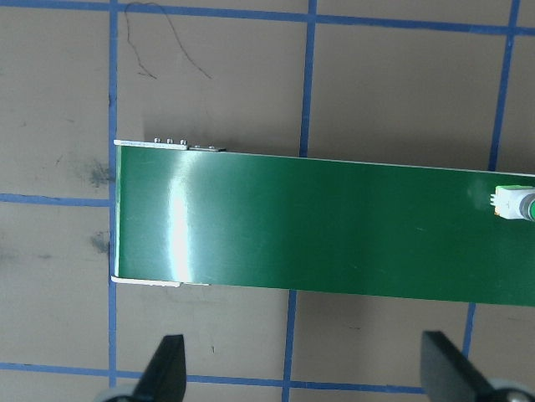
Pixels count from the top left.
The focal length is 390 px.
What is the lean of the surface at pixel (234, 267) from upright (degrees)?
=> 88
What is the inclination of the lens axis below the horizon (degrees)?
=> 82
